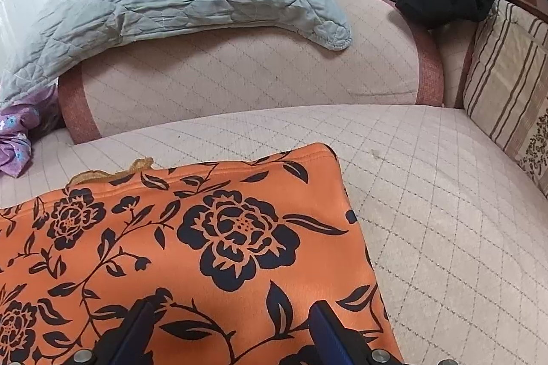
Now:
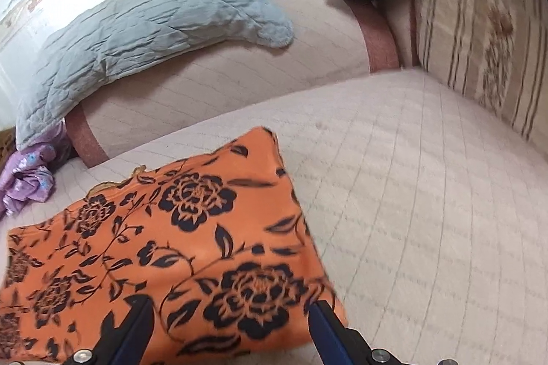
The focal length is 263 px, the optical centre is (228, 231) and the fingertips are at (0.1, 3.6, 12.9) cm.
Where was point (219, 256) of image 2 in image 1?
[272, 333]
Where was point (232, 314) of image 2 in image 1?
out of view
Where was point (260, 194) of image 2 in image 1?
[328, 244]
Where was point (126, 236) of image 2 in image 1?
[120, 267]
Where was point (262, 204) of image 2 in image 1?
[330, 261]
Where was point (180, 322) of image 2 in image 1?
out of view
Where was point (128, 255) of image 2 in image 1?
[124, 302]
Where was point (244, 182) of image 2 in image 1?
[305, 220]
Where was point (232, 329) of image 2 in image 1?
out of view
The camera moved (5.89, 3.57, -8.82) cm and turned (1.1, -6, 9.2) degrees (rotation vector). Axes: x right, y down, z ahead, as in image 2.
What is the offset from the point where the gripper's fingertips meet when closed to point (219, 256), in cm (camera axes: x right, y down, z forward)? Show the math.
In image 1: (272, 333)
Lens distortion: small
Corrected for the turn = (272, 333) rotated by (-1.1, 6, -9.2) degrees = (318, 331)
Shift in x = 318 - 219 = 99 px
Pixels from centre = 318 - 228 = 90 px
Depth = (focal length * move right - pixels from centre * move ahead) / shift = (263 * 5.89 - 90 * (-8.82)) / 99 = (1549.07 - (-793.8)) / 99 = 2342.87 / 99 = 23.7 cm
Right of the camera = (x - centre x) * depth / focal length = (219 - 228) * 23.7 / 263 = -0.8 cm
Down from the camera = (y - centre y) * depth / focal length = (256 - 231) * 23.7 / 263 = 2.3 cm
From the fingertips = (right, down, depth) - fingertips = (-0.8, 2.3, 23.7) - (0.1, 3.6, 12.9) = (-0.9, -1.3, 10.8) cm
Between the fingers? no
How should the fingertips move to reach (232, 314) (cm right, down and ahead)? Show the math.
In image 1: out of view, so can't triangulate
Estimated depth: about 17.9 cm
Right of the camera: about 0.2 cm
Down from the camera: about 5.9 cm
From the fingertips = (right, down, depth) - fingertips = (0.2, 5.9, 17.9) - (0.1, 3.6, 12.9) = (0.1, 2.3, 5.0) cm
Between the fingers? no
